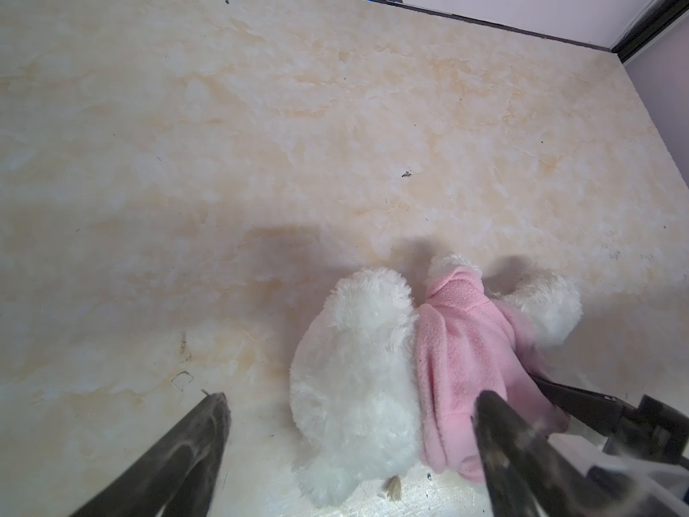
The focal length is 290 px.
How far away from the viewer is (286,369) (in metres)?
0.260

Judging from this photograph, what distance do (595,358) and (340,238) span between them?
33.7cm

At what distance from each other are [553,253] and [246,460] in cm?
41.5

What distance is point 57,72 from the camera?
0.926 feet

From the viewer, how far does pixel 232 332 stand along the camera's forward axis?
258 mm

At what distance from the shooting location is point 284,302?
0.276 m

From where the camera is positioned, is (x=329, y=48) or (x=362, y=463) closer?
(x=362, y=463)

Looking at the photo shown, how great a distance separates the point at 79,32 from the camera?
0.983ft

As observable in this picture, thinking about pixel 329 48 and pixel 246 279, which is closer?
pixel 246 279

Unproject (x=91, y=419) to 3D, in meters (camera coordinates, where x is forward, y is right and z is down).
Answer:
(0.218, -0.185, 0.109)

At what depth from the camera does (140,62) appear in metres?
0.308

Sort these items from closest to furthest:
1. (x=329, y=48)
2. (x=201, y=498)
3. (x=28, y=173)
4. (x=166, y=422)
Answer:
(x=201, y=498) < (x=166, y=422) < (x=28, y=173) < (x=329, y=48)

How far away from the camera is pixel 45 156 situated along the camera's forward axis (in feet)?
0.848

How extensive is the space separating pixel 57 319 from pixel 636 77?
1.046 m

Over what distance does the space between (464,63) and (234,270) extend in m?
0.459

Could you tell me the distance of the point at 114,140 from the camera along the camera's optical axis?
27.8 centimetres

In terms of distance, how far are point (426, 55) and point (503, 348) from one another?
414mm

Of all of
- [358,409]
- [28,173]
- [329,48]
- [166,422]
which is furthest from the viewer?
[329,48]

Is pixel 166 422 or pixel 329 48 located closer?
pixel 166 422

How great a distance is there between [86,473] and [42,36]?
381 mm

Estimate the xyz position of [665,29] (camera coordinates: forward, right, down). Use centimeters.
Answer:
(56.5, 66.3, -44.2)

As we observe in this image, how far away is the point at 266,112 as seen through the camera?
33.0 centimetres

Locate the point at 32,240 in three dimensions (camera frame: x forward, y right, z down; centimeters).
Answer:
(23.9, -25.6, -1.4)
